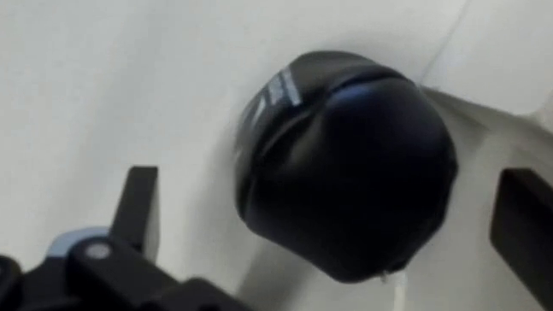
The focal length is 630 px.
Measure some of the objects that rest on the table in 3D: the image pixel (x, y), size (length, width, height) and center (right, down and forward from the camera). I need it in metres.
black round object: [342, 162]; [0.051, 0.050, 0.049]; [0.014, -0.001, 0.177] m

